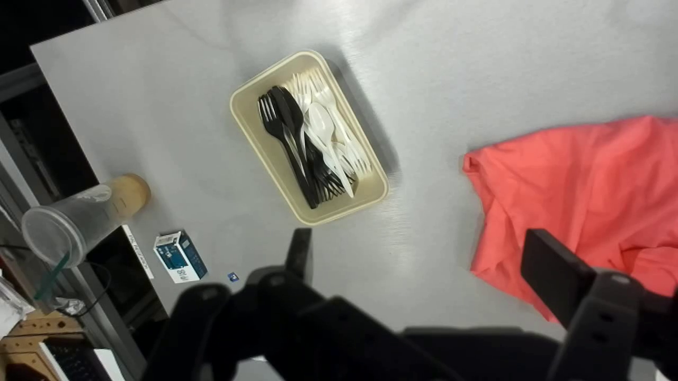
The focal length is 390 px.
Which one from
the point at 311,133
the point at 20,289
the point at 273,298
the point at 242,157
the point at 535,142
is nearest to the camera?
the point at 273,298

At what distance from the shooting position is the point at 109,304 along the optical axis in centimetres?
91.2

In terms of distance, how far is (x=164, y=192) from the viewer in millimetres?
687

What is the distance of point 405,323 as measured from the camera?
26.50 inches

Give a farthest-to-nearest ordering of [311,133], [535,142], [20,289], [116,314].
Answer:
[116,314] → [20,289] → [311,133] → [535,142]

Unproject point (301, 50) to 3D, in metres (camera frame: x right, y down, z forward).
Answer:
(-0.053, -0.189, 0.517)

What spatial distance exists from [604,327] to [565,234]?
0.45 m

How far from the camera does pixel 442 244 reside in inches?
23.16

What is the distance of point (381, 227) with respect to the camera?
60.3 cm

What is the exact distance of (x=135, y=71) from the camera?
59.8 cm

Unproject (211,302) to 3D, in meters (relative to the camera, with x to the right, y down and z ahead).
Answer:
(-0.034, 0.030, 0.104)

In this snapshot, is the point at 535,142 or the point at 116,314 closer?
the point at 535,142

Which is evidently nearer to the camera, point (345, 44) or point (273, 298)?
point (273, 298)

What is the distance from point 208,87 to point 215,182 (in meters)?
0.16

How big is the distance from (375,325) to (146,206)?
721 mm

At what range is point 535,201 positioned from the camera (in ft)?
1.63

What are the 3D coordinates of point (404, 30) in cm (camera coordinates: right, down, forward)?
(7.8, -19.7, 47.4)

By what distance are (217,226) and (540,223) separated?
0.51 m

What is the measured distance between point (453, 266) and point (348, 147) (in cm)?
24.8

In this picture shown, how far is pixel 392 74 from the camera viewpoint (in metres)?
0.50

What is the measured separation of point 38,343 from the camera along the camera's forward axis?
933 millimetres

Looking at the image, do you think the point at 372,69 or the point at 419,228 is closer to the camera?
the point at 372,69

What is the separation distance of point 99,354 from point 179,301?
986 millimetres
